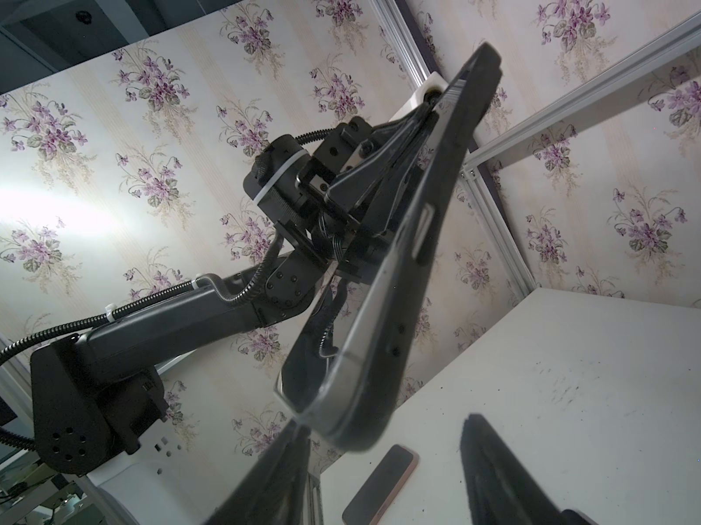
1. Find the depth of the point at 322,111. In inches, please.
28.8 in
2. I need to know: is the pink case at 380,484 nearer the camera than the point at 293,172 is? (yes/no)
no
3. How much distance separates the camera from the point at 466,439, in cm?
8.8 cm
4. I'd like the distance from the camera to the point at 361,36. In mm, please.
739 mm
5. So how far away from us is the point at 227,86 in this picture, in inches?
27.3 in
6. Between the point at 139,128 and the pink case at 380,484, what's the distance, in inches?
31.9 in
